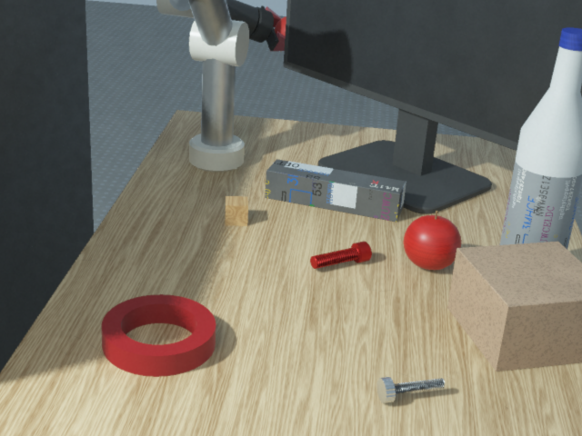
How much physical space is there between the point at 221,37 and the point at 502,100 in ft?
1.263

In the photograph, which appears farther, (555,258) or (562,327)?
(555,258)

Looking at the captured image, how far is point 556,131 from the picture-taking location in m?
0.978

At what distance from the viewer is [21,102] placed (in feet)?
4.173

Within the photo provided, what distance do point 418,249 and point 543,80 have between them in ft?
0.898

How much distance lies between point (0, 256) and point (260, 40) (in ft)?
2.010

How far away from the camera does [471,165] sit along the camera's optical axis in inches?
55.67

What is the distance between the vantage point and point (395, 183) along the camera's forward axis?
1.225 m

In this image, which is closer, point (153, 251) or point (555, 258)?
point (555, 258)

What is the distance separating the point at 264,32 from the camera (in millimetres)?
1583

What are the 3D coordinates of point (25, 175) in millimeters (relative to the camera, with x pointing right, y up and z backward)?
(-386, 61, -1314)

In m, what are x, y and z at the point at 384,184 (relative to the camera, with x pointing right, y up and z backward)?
(0.125, 0.044, -1.220)

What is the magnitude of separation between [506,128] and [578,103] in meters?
0.219

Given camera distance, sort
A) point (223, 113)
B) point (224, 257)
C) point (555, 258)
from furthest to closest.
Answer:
1. point (223, 113)
2. point (224, 257)
3. point (555, 258)

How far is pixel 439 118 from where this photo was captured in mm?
1273

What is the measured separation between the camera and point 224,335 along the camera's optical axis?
0.944m

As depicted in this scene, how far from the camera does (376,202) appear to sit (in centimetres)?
121.1
